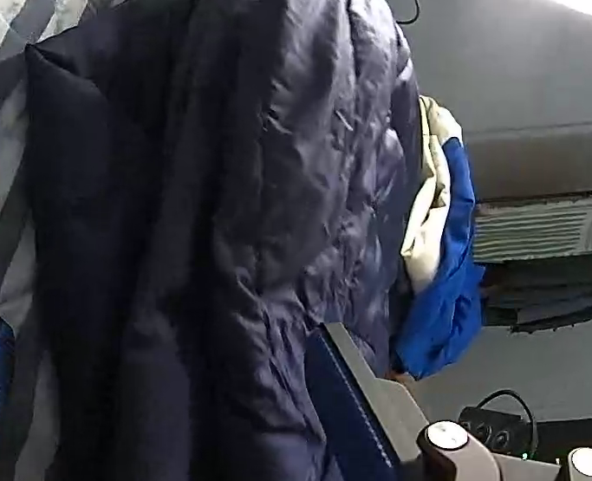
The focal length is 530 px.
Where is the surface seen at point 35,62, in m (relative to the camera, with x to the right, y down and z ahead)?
(-0.059, -0.041, 0.107)

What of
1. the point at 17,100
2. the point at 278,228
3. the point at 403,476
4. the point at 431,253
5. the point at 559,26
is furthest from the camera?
the point at 559,26

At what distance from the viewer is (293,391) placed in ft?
0.44

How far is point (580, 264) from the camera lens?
8.437 feet

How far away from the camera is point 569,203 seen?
2124mm

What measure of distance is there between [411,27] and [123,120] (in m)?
1.82

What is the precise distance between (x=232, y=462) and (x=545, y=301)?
114.15 inches

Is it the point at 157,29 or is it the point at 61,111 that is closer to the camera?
the point at 61,111

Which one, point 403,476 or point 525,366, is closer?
point 403,476

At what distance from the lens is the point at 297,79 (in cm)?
14.1

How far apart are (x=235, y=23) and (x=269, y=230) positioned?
59 mm

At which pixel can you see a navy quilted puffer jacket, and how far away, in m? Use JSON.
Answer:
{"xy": [240, 250], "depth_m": 0.130}

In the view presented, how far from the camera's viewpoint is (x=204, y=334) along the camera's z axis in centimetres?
12.8

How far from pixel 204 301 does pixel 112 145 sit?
0.145 feet

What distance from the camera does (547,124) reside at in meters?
2.09

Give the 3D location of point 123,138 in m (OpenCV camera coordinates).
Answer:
(-0.042, -0.025, 0.125)

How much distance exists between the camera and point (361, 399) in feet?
0.33

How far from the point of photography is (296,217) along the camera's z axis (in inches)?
5.45
